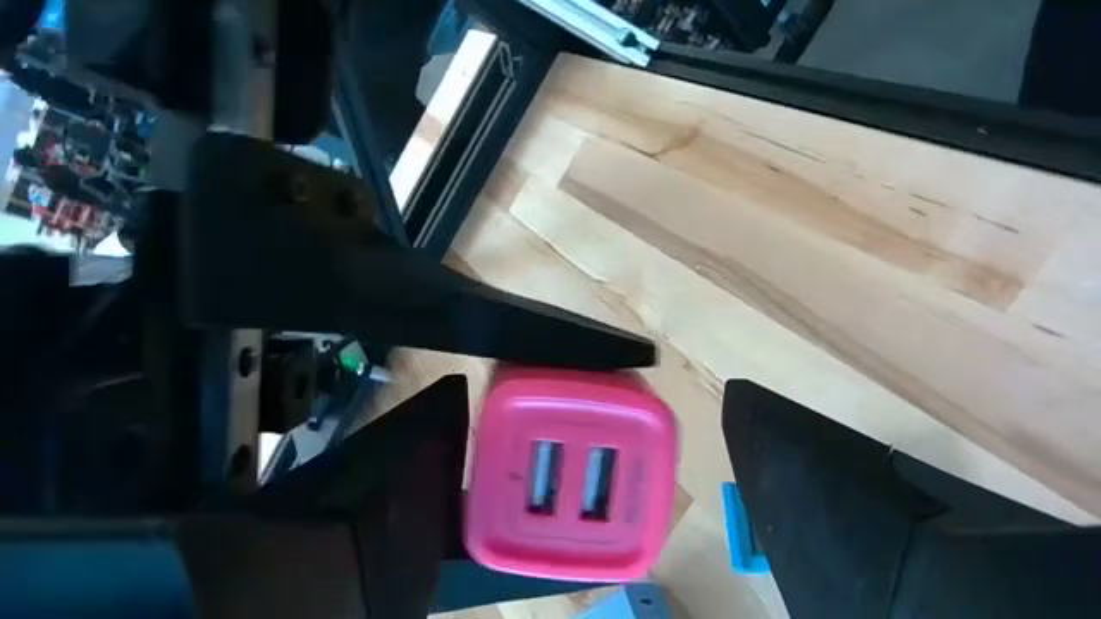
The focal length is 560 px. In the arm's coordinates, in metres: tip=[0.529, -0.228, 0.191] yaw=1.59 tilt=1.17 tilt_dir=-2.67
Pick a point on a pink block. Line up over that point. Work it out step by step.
Pink block: pixel (575, 410)
Where the gripper would land: (605, 410)
Offset right in the image ≈ 0.011 m, after correcting for the viewing angle (in raw pixels, the point is left of the landing spot)
Offset up in the image ≈ -0.010 m
Image right, in the arm's axes = (cos(yaw), sin(yaw)) = (cos(1.59), sin(1.59)) = (-0.019, 1.000)
Image up, in the arm's axes = (-sin(yaw), cos(yaw)) = (-1.000, -0.019)
Move = offset right × image right + offset up × image up = 0.011 × (-0.019, 1.000) + (-0.010) × (-1.000, -0.019) = (0.010, 0.011) m
Target = tip + move = (0.529, -0.228) + (0.010, 0.011) = (0.539, -0.217) m
Length of the move = √(0.010² + 0.011²) = 0.015 m
Lined up to begin with (within 0.02 m)? 0.015 < 0.02, so yes
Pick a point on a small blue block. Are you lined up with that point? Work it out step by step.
Small blue block: pixel (747, 557)
Where the gripper would land: (605, 410)
Offset right in the image ≈ -0.050 m, after correcting for the viewing angle (in raw pixels, the point is right of the landing spot)
Offset up in the image ≈ 0.000 m
Image right, in the arm's axes = (cos(yaw), sin(yaw)) = (cos(1.59), sin(1.59)) = (-0.019, 1.000)
Image up, in the arm's axes = (-sin(yaw), cos(yaw)) = (-1.000, -0.019)
Move = offset right × image right + offset up × image up = -0.050 × (-0.019, 1.000) + 0.000 × (-1.000, -0.019) = (0.001, -0.050) m
Target = tip + move = (0.529, -0.228) + (0.001, -0.050) = (0.530, -0.278) m
Length of the move = √(0.001² + (-0.050)²) = 0.050 m
Lined up (within 0.02 m)? 0.050 ≥ 0.02, so no
